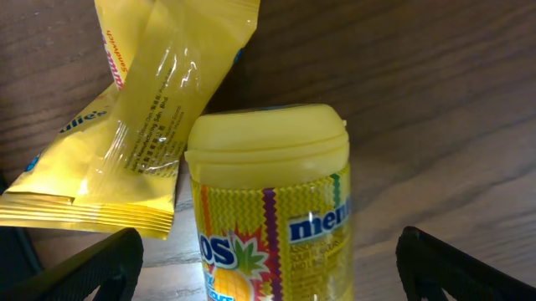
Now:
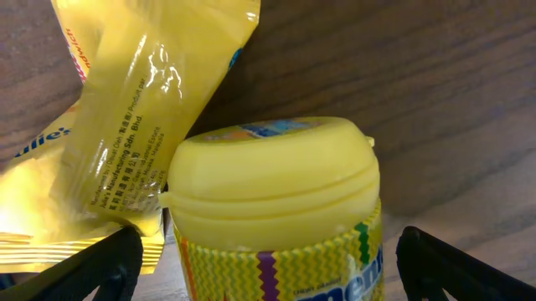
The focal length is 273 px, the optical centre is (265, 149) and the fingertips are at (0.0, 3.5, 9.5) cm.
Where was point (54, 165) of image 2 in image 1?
[96, 135]
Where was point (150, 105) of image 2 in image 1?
[174, 89]
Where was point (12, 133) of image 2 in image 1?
[42, 111]
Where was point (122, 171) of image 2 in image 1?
[150, 141]
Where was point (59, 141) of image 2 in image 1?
[96, 120]
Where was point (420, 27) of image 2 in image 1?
[384, 38]
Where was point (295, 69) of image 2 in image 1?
[286, 67]
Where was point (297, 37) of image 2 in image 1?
[289, 41]
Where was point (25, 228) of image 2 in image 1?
[67, 190]
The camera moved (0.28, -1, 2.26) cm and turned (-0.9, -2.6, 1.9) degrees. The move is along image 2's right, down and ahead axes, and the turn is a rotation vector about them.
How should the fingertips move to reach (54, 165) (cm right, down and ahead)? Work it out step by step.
Match in image 1: (96, 135)
Lens distortion: small
Without the rotation = (96, 135) rotated by (0.9, 2.6, -1.9) degrees = (112, 136)
Parallax in x = 112 - 54 = 58 px
Pixels from centre = 112 - 265 = -153 px
Depth = (focal length * move right - pixels from centre * move ahead) / parallax = (273 * 0.28 - (-153) * 2.26) / 58 = (76.44 - (-345.78)) / 58 = 422.22 / 58 = 7.3 cm
Right of the camera = (x - centre x) * depth / focal length = (54 - 265) * 7.3 / 273 = -5.6 cm
Down from the camera = (y - centre y) * depth / focal length = (165 - 149) * 7.3 / 273 = 0.4 cm
Offset = (right, down, depth) - fingertips = (-5.6, 0.4, 7.3) - (0.0, 3.5, 9.5) = (-5.6, -3.1, -2.2) cm
Would the fingertips close on that exact spot? no
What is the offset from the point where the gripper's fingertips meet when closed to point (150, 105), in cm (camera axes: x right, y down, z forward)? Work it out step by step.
Match in image 1: (174, 89)
Lens distortion: small
Without the rotation = (174, 89) rotated by (0.9, 2.6, -1.9) degrees = (185, 88)
Parallax in x = 185 - 150 = 35 px
Pixels from centre = 185 - 265 = -80 px
Depth = (focal length * move right - pixels from centre * move ahead) / parallax = (273 * 0.28 - (-80) * 2.26) / 35 = (76.44 - (-180.8)) / 35 = 257.24 / 35 = 7.3 cm
Right of the camera = (x - centre x) * depth / focal length = (150 - 265) * 7.3 / 273 = -3.1 cm
Down from the camera = (y - centre y) * depth / focal length = (105 - 149) * 7.3 / 273 = -1.2 cm
Offset = (right, down, depth) - fingertips = (-3.1, -1.2, 7.3) - (0.0, 3.5, 9.5) = (-3.1, -4.7, -2.2) cm
Would the fingertips close on that exact spot? no
